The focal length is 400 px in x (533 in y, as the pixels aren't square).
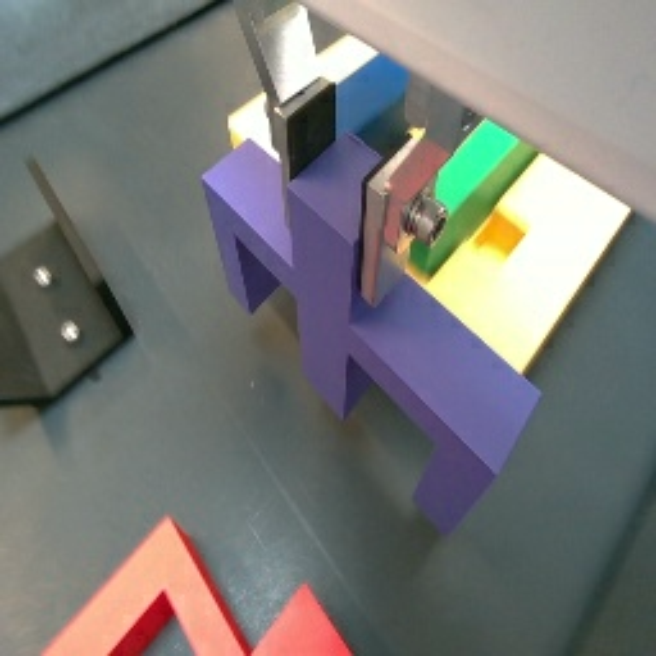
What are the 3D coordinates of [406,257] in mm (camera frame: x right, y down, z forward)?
(32, -20, 150)

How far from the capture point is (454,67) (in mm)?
68

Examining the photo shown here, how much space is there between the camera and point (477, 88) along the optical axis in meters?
0.067

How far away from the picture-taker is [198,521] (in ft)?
0.730

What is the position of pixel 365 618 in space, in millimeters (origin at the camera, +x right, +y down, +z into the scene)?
(22, 110, 199)

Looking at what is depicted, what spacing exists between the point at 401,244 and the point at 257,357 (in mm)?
158

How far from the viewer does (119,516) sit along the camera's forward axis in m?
0.225

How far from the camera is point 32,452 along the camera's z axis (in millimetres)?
244

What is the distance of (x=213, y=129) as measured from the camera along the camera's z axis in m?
0.375

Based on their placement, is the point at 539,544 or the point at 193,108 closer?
the point at 539,544

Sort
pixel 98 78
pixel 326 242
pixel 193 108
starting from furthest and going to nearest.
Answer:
pixel 98 78 → pixel 193 108 → pixel 326 242

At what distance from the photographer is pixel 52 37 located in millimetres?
404

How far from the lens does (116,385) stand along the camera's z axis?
0.261 meters

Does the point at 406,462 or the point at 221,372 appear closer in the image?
the point at 406,462

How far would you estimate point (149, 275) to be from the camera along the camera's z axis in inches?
11.85

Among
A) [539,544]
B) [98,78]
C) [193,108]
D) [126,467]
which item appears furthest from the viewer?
[98,78]

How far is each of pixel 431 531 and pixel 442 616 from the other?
3.1cm

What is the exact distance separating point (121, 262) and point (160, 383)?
0.307ft

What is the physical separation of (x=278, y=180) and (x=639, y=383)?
241 mm

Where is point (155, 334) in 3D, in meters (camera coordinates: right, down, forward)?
(-0.115, 0.004, 0.278)

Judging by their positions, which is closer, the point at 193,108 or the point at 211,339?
the point at 211,339

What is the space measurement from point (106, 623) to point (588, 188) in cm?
31.7

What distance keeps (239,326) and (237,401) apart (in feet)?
0.141
